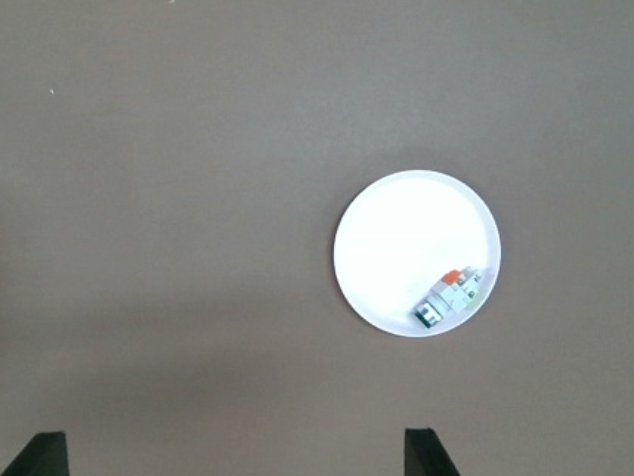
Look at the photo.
From the camera's point of view, is the white plate at pixel x=396, y=246 more than 1000 mm away?
A. Yes
B. No
B.
Depth of pixel x=336, y=70 from the viewer?
A. 638 mm
B. 299 mm
A.
I need the actual distance from pixel x=330, y=212 to the white plate at pixel x=396, y=246, not the on-screen one.
A. 139 mm
B. 84 mm
C. 230 mm
D. 50 mm
B.
what depth is pixel x=223, y=402 at
A. 435 mm
B. 654 mm
B.
Kindly provide the distance between pixel x=83, y=439 and pixel x=328, y=110.
A. 472 mm
B. 291 mm
A.
I need to know: is pixel x=328, y=110 over 500 mm from the camera?
A. Yes
B. No
A.
What is the distance between the camera and pixel x=330, y=212?
A. 375 mm
B. 648 mm
C. 1118 mm
D. 218 mm
B.
Determine the distance from pixel x=336, y=70 to pixel x=274, y=268.
A. 1433 mm
B. 426 mm
C. 781 mm
D. 232 mm
D.
